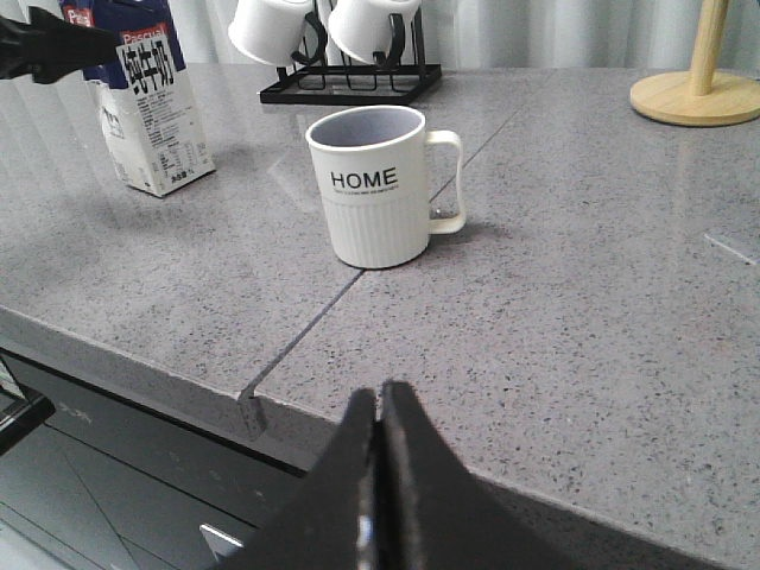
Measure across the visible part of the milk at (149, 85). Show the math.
Actual size ≈ 8.5 cm
Edges: (98, 103), (187, 73)
Size in pixels = √((187 - 98)² + (103 - 73)²) = 94 px
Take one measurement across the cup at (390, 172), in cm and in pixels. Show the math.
Actual size ≈ 11.5 cm
Edges: (374, 105), (413, 260)
Size in pixels = √((413 - 374)² + (260 - 105)²) = 160 px
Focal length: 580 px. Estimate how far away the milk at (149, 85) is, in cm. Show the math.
Depth = focal length · actual size / size in pixels = 580 · 8.5 / 94 = 52.4 cm
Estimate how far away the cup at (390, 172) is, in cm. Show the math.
Depth = focal length · actual size / size in pixels = 580 · 11.5 / 160 = 41.7 cm
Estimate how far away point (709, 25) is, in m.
0.55
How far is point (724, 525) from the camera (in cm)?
23.8
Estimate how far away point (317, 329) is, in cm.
38.0
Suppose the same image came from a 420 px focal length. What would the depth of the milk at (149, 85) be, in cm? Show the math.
Depth = focal length · actual size / size in pixels = 420 · 8.5 / 94 = 38.0 cm
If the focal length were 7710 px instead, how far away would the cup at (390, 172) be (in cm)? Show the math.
Depth = focal length · actual size / size in pixels = 7710 · 11.5 / 160 = 554.2 cm
